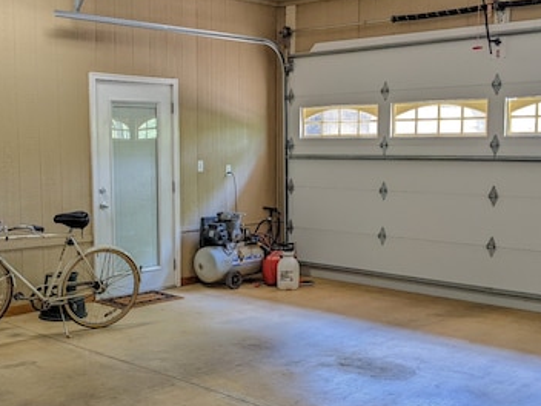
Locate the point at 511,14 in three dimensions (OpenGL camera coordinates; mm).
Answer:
(2066, 1618, -6578)

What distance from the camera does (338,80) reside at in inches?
306

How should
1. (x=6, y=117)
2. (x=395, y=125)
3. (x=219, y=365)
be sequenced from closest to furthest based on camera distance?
(x=219, y=365) < (x=6, y=117) < (x=395, y=125)

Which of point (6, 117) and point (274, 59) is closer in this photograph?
point (6, 117)

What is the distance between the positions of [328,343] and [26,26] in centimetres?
352

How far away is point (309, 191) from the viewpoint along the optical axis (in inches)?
319

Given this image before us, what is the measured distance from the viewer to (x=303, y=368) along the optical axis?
15.8 feet

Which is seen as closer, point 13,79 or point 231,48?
point 13,79

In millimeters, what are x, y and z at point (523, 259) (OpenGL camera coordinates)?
(2180, -488, -6537)

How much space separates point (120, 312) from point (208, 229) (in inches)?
69.5

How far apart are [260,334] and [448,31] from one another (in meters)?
3.33

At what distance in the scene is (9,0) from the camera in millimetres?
5964

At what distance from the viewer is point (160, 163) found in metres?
7.17

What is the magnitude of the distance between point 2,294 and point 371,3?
4487 mm

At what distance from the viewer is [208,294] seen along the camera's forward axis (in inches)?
281

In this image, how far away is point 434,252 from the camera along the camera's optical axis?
280 inches

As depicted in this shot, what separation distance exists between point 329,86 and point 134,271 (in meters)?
3.10

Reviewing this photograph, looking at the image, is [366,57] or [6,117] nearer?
[6,117]

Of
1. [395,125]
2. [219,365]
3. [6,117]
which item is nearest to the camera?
[219,365]

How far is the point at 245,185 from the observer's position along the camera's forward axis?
26.8 feet

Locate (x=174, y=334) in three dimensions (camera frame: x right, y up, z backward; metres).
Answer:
(-0.73, -1.00, -5.60)

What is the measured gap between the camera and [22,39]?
6044 millimetres

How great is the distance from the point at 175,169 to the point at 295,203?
155 cm
